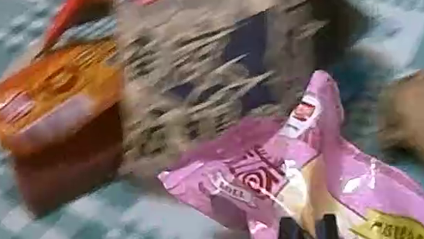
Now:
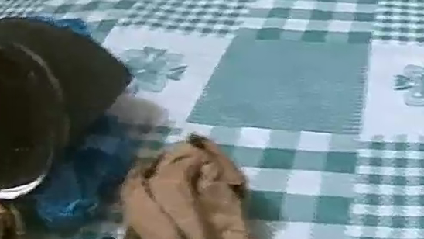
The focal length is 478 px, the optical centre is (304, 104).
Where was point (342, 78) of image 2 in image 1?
out of view
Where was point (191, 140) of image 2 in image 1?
out of view
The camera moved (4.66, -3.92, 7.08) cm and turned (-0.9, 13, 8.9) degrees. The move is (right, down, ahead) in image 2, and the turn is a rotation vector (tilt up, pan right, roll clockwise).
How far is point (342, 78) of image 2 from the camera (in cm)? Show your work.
Same point in image 1: out of view, so can't triangulate
Depth by eye ~ 24.6 cm
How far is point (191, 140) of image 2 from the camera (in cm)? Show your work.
Same point in image 1: out of view, so can't triangulate
Depth by eye ~ 16.1 cm
